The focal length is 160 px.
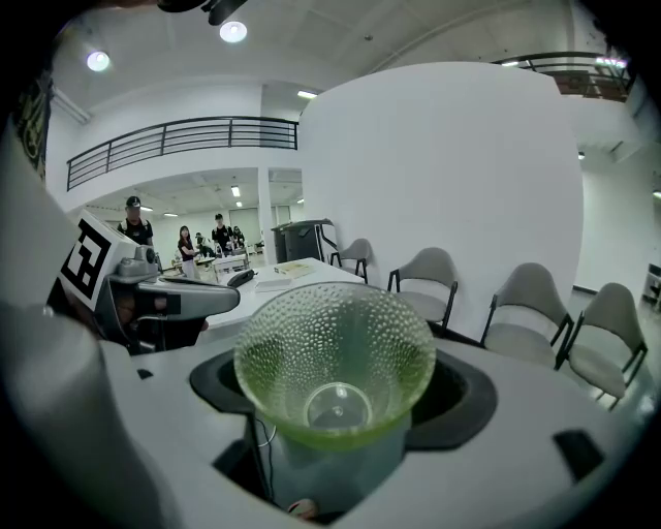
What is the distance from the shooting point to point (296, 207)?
5358 millimetres

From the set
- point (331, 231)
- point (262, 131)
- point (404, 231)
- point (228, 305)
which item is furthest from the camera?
point (262, 131)

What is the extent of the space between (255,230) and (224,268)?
2.749m

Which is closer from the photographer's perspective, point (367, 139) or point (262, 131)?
point (367, 139)

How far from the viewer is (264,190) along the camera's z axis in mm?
2982

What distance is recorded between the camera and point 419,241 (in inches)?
51.47

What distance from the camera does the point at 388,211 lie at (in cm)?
153.1

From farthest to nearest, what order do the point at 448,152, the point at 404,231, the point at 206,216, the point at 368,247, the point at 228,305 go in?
1. the point at 206,216
2. the point at 368,247
3. the point at 404,231
4. the point at 448,152
5. the point at 228,305

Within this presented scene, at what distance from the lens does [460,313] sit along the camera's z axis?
3.500 feet

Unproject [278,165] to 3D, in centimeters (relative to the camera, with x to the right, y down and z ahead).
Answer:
(-124.9, -209.7, 298.9)

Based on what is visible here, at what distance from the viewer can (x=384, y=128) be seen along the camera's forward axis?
51.32 inches

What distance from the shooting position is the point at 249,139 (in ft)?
8.797

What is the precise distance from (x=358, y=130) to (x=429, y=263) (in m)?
1.775

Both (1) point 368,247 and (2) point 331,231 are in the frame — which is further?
(2) point 331,231

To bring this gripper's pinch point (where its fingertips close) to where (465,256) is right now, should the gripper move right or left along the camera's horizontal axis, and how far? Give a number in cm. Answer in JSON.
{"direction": "right", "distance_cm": 99.6}

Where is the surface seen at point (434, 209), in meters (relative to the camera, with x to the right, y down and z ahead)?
(0.821, -0.436, 1.135)

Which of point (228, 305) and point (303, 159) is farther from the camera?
point (303, 159)

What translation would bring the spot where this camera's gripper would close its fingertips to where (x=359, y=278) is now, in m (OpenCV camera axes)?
(0.131, 0.032, 0.672)

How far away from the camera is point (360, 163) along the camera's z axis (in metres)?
1.712

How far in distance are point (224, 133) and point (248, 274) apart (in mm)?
3766

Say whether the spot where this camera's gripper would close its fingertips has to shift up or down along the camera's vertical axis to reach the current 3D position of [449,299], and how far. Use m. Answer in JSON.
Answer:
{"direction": "down", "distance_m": 0.201}

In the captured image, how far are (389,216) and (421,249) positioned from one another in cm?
47.9

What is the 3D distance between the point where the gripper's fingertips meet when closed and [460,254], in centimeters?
133.9

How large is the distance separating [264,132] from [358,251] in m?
3.438

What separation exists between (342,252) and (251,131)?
3.391m

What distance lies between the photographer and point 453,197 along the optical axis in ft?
3.193

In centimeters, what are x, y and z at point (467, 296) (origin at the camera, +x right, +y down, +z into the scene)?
(104.4, 27.3, 100.4)
